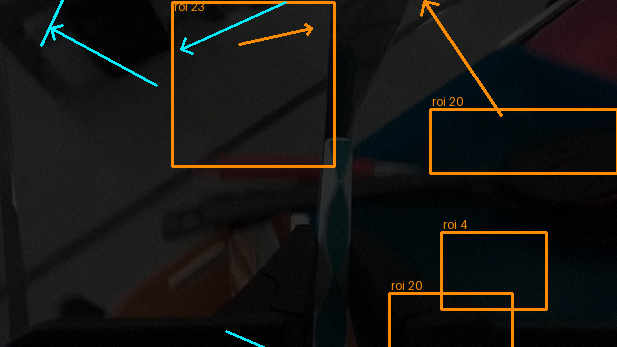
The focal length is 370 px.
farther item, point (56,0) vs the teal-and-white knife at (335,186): point (56,0)
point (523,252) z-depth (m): 0.3
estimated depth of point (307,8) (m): 2.4
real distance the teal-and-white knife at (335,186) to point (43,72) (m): 3.0
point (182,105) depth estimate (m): 2.0
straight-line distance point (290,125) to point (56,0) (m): 1.6
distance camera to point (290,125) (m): 1.7
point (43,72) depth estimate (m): 2.4
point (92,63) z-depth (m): 2.3
